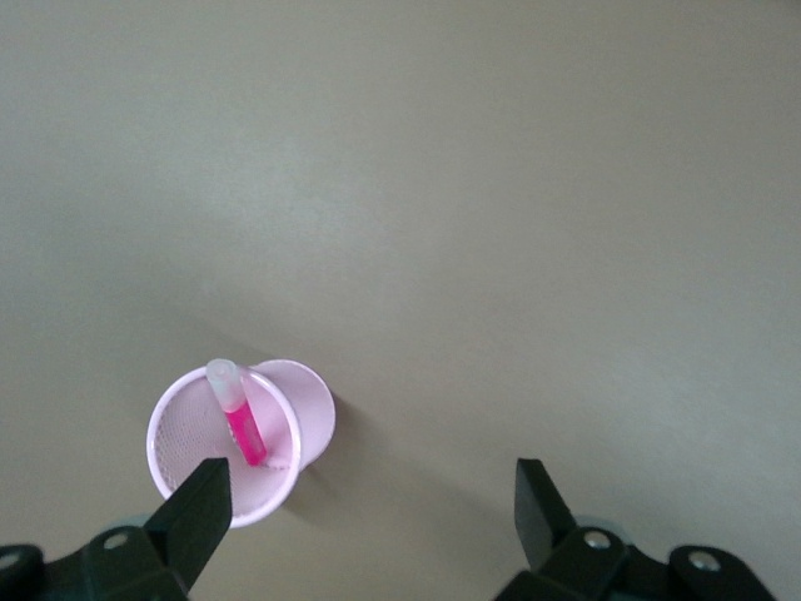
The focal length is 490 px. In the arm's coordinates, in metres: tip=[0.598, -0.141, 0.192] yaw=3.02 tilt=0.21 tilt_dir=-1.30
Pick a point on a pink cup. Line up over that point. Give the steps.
Pink cup: at (184, 443)
Going straight down, the gripper lands at: (412, 419)
Offset right in the image ≈ -0.135 m
Offset up in the image ≈ -0.006 m
Image right, in the arm's axes = (cos(yaw), sin(yaw)) = (cos(3.02), sin(3.02)) = (-0.993, 0.121)
Image up, in the arm's axes = (-sin(yaw), cos(yaw)) = (-0.121, -0.993)
Move = offset right * image right + offset up * image up = -0.135 * (-0.993, 0.121) + (-0.006) * (-0.121, -0.993) = (0.135, -0.010) m
Goal = tip + move = (0.598, -0.141) + (0.135, -0.010) = (0.733, -0.151) m
Length of the move = sqrt(0.135^2 + (-0.010)^2) = 0.135 m
Lined up before moving (within 0.02 m)? 0.135 >= 0.02, so no
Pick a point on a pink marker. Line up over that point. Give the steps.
Pink marker: at (223, 376)
Going straight down, the gripper lands at: (412, 419)
Offset right in the image ≈ -0.092 m
Offset up in the image ≈ 0.035 m
Image right, in the arm's axes = (cos(yaw), sin(yaw)) = (cos(3.02), sin(3.02)) = (-0.993, 0.121)
Image up, in the arm's axes = (-sin(yaw), cos(yaw)) = (-0.121, -0.993)
Move = offset right * image right + offset up * image up = -0.092 * (-0.993, 0.121) + 0.035 * (-0.121, -0.993) = (0.087, -0.046) m
Goal = tip + move = (0.598, -0.141) + (0.087, -0.046) = (0.685, -0.187) m
Length of the move = sqrt(0.087^2 + (-0.046)^2) = 0.098 m
Lined up before moving (within 0.02 m)? 0.098 >= 0.02, so no
